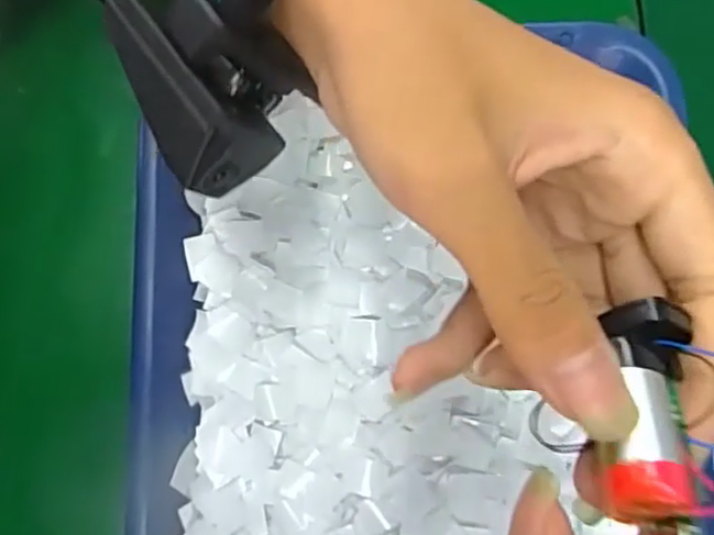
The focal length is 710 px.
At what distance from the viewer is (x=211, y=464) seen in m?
0.31

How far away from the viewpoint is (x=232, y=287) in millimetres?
327

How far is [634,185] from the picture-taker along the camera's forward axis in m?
0.16

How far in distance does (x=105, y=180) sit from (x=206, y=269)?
7.5cm

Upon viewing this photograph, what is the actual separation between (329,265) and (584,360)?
0.640ft

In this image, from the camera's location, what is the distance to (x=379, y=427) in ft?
1.05

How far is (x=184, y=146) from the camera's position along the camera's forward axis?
0.20 meters

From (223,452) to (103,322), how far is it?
9.3 cm

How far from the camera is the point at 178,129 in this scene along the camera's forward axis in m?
0.20

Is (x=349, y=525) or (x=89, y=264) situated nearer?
(x=349, y=525)

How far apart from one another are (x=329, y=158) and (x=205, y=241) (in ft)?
0.24

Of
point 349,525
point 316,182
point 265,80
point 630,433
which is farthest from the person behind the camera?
point 316,182

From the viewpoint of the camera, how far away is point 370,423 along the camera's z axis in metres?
0.32

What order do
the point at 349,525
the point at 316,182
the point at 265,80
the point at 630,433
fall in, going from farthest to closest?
1. the point at 316,182
2. the point at 349,525
3. the point at 265,80
4. the point at 630,433

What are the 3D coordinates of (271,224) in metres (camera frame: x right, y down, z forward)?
(-0.041, -0.020, 0.335)

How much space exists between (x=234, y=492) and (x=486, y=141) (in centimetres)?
21.8

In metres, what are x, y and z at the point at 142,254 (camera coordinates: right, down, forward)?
(-0.097, -0.006, 0.316)

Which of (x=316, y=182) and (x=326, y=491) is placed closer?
(x=326, y=491)

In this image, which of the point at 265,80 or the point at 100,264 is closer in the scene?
the point at 265,80

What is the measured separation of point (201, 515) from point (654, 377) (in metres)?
0.21

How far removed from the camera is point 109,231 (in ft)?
1.15

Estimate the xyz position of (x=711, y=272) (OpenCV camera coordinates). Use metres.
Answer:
(0.080, 0.001, 0.163)

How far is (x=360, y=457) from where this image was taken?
31.6 cm
